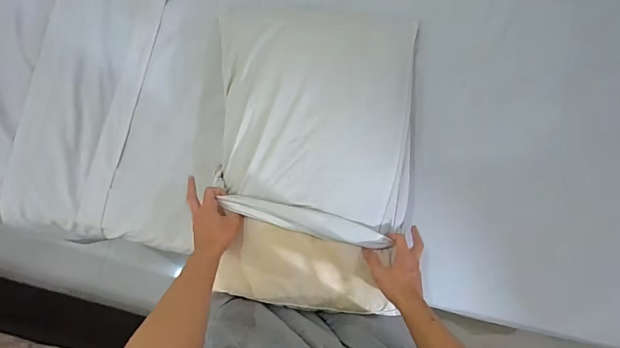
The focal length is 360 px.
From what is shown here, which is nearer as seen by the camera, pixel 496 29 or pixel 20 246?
pixel 496 29

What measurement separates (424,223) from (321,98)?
21.85 inches

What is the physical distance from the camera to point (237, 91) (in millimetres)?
707

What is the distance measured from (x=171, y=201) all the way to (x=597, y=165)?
1.045 meters

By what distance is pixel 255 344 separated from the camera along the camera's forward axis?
1.842 ft

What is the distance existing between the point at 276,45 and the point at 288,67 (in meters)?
0.056

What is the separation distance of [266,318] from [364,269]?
7.50 inches

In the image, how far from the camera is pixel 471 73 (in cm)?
95.0

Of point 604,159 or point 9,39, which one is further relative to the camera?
point 604,159

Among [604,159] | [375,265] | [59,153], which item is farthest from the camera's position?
[604,159]

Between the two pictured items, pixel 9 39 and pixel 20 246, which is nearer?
pixel 9 39

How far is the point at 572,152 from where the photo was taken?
924mm

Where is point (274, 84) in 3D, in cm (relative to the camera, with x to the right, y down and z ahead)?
(-6.7, -17.0, 68.2)

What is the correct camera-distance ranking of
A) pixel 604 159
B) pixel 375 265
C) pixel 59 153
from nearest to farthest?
1. pixel 375 265
2. pixel 59 153
3. pixel 604 159

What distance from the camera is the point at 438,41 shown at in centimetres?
96.3

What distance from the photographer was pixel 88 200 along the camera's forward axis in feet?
2.538

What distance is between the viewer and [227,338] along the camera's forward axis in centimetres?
60.3

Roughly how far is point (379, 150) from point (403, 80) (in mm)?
179

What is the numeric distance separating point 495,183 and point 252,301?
0.702m

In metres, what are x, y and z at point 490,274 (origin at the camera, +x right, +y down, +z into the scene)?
(0.481, 0.267, 0.957)

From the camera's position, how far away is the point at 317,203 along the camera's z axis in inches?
26.36

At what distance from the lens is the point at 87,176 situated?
76.9 centimetres

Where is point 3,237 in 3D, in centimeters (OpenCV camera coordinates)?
(-117.0, 24.2, 141.3)
